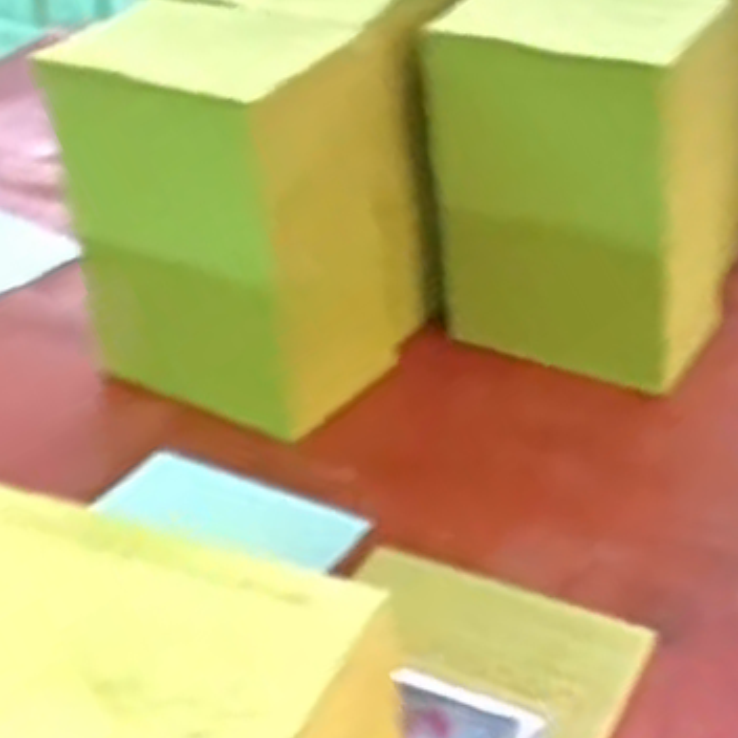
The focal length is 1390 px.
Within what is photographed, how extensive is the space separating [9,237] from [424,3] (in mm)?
374

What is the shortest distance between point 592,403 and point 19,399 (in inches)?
14.59

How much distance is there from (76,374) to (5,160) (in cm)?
30.2

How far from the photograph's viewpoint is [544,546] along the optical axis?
31.48 inches

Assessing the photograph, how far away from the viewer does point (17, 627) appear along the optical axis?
0.428m

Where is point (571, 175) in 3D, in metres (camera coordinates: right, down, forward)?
(0.125, -0.120, 0.861)

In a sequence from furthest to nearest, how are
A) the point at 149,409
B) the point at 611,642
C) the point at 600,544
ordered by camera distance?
the point at 149,409 → the point at 600,544 → the point at 611,642

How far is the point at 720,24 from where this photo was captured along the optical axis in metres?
0.864

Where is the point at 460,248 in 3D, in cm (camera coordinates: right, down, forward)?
(6.1, -8.0, 93.0)

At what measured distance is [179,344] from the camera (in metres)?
0.851

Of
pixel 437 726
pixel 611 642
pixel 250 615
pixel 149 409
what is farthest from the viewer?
pixel 149 409

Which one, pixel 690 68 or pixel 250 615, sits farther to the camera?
pixel 690 68

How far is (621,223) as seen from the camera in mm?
858

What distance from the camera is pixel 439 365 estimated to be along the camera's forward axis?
942mm

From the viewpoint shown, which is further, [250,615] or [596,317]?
[596,317]

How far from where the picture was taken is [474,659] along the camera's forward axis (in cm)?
69.5

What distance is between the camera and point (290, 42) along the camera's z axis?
0.835m

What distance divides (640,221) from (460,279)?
14.2 cm

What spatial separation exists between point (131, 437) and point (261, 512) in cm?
11.0

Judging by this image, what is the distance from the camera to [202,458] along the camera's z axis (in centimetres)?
85.8

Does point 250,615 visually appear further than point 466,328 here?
No

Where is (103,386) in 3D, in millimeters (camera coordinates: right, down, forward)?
(-169, 12, 910)

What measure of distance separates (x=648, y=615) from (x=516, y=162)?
0.302m
